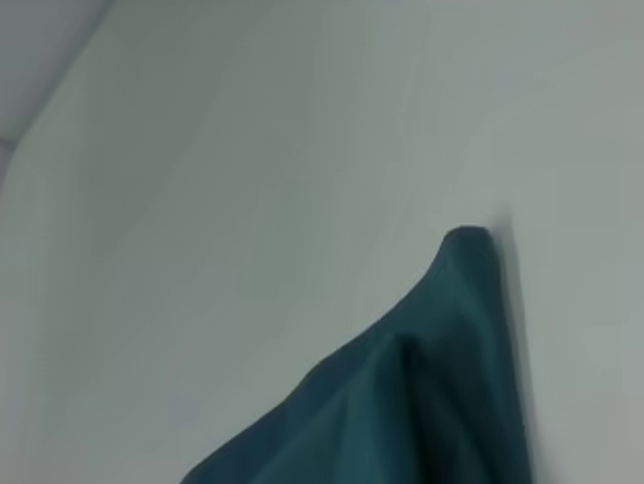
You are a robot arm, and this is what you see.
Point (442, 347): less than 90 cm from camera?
Yes
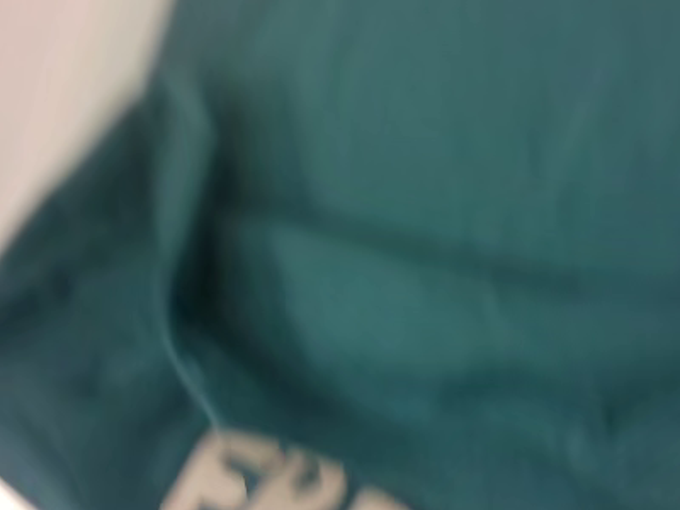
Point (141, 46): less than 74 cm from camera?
Yes
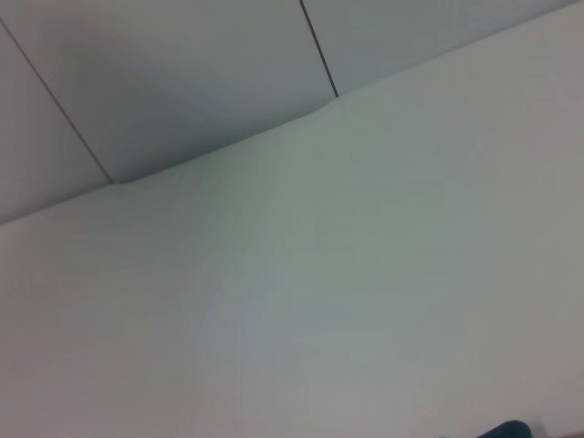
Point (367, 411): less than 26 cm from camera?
No
